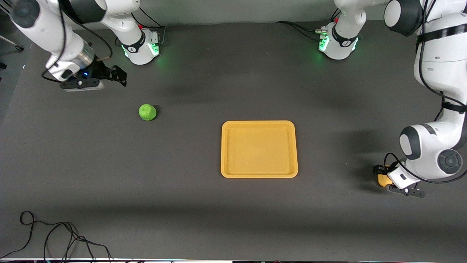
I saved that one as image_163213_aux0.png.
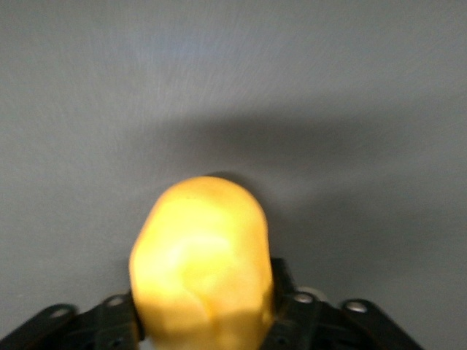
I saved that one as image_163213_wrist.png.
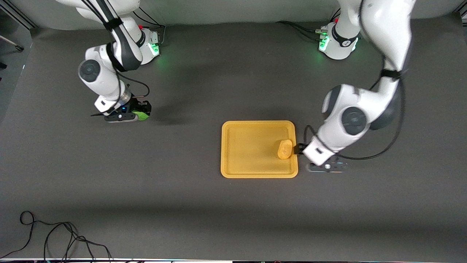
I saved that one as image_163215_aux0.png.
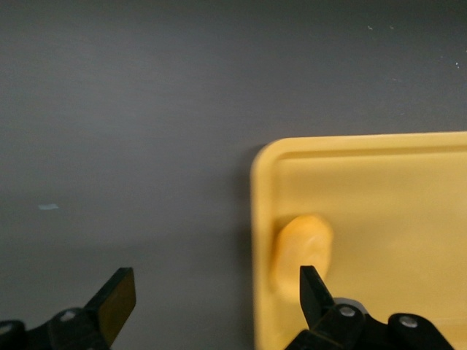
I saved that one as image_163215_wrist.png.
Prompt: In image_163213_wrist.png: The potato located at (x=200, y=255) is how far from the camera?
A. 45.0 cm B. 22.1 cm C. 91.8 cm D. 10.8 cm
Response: D.

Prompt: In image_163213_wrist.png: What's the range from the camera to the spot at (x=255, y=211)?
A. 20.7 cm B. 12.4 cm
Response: B.

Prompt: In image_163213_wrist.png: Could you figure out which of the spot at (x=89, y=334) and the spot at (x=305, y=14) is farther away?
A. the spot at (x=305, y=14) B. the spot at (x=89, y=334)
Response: A.

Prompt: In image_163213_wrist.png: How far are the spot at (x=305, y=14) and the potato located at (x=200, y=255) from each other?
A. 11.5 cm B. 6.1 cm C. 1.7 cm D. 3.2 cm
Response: A.

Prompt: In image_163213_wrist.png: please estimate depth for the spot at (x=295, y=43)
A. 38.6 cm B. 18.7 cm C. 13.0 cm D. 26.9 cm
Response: C.

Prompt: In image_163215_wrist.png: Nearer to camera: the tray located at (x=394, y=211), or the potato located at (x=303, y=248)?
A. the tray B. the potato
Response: B.

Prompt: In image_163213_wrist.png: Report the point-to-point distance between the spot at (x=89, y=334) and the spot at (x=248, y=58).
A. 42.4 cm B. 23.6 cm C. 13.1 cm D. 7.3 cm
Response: C.

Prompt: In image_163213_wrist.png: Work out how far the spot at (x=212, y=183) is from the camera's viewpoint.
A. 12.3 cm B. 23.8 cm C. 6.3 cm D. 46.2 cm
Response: A.

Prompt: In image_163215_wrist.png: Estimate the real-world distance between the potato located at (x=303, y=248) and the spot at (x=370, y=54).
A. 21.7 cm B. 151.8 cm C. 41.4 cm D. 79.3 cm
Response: A.

